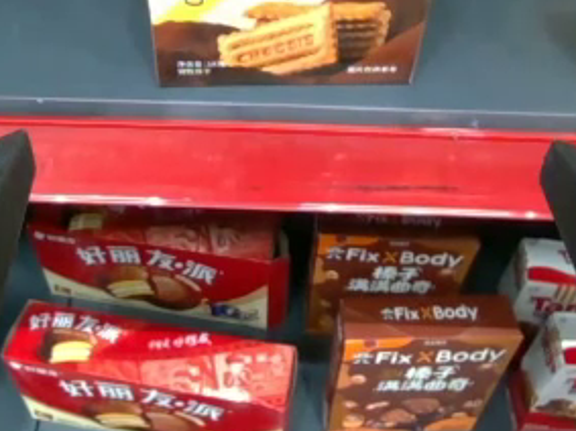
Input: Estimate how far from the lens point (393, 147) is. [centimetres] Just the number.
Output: 30.0
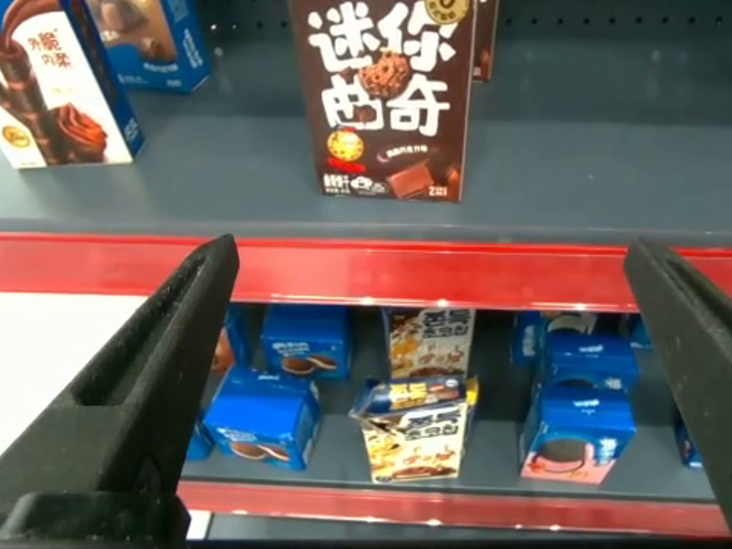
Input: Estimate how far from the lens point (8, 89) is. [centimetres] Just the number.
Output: 32.4
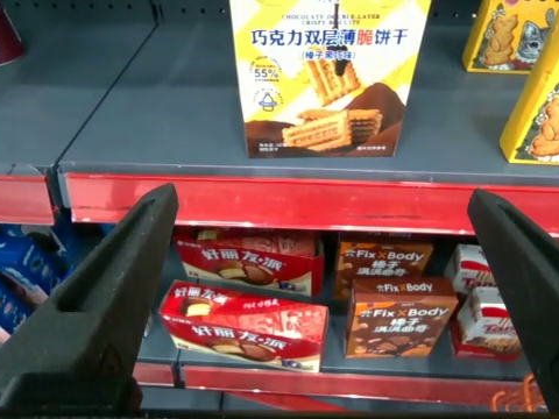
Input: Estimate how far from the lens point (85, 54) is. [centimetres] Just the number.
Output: 45.3
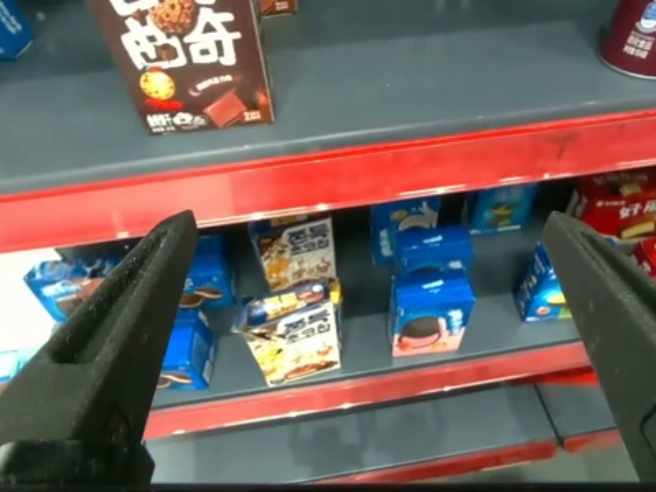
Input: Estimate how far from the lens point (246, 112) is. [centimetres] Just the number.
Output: 30.3
